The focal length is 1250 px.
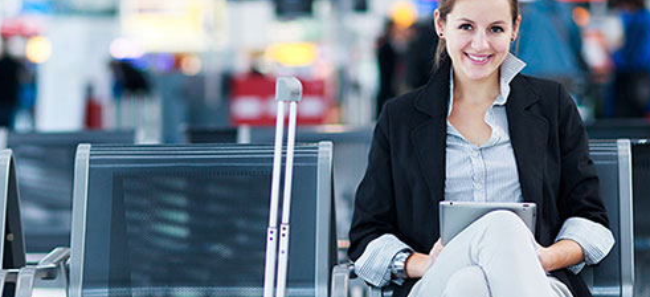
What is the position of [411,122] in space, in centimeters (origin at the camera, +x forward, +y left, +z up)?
(373, -26, 8)

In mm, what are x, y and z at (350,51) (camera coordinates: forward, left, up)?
(17566, -353, 1362)

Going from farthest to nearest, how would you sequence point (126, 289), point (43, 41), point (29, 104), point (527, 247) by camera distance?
point (43, 41)
point (29, 104)
point (126, 289)
point (527, 247)

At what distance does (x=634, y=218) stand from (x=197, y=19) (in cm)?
1814

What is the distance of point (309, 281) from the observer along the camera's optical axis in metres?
3.85

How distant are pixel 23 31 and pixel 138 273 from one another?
32232 millimetres

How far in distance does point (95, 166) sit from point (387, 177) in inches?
36.3

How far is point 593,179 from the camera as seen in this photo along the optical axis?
364cm

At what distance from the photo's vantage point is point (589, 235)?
3550 millimetres

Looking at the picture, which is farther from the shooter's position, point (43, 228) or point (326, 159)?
point (43, 228)

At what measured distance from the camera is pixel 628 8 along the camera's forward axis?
9.58 meters

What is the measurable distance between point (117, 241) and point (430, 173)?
39.8 inches

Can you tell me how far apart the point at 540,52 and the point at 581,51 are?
454 millimetres

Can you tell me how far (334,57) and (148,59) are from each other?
988cm

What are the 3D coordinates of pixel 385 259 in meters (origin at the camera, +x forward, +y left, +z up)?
(3.56, -0.17, -0.31)

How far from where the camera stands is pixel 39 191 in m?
5.99

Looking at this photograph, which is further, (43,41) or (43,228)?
(43,41)

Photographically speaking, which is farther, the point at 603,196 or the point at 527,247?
the point at 603,196

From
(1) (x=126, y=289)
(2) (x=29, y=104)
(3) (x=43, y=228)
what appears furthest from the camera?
(2) (x=29, y=104)

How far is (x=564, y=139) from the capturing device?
3706 millimetres

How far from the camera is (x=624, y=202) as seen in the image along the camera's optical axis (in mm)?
3862

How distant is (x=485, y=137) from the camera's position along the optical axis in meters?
3.73

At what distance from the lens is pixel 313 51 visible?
94.9 feet
